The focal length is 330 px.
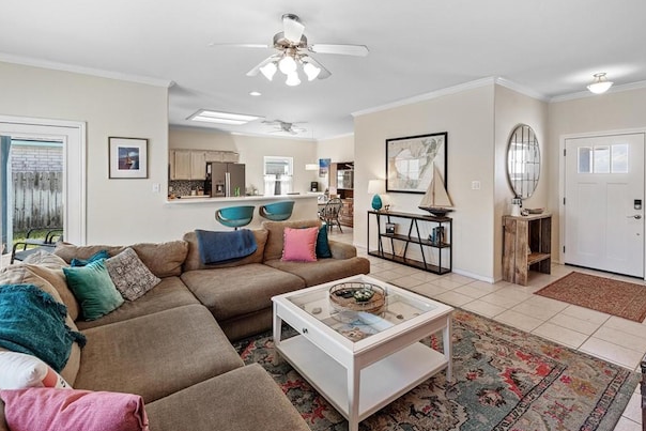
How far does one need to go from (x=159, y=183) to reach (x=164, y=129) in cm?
69

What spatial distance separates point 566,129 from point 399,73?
2.94m

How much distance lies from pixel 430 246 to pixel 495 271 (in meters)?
0.91

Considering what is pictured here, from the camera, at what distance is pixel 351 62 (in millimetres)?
3569

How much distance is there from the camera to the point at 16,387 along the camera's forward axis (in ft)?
3.07

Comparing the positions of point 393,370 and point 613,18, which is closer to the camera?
point 393,370

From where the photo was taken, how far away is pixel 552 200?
5.13 meters

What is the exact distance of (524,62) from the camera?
352cm

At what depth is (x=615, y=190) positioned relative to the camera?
4487 millimetres

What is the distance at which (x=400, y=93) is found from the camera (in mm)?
4785

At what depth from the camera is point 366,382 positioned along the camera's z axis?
6.31 feet

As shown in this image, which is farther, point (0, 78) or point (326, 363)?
point (0, 78)

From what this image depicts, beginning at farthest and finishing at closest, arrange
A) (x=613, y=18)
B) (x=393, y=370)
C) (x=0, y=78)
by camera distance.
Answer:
(x=0, y=78)
(x=613, y=18)
(x=393, y=370)

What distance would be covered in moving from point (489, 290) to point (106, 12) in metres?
4.66

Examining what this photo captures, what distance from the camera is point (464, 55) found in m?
3.32

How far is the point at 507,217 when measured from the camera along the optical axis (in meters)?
4.29

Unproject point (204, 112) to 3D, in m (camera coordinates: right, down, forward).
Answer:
(-2.21, -1.93, 6.16)

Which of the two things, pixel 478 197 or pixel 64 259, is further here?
pixel 478 197

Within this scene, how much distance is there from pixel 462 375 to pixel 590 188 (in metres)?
4.11

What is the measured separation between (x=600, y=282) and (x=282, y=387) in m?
4.34

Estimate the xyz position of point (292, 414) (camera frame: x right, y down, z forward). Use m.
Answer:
(-0.12, 0.76, 1.27)

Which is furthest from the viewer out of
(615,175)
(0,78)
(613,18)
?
(615,175)

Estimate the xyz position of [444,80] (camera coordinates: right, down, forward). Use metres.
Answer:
(1.54, -1.71, 4.16)
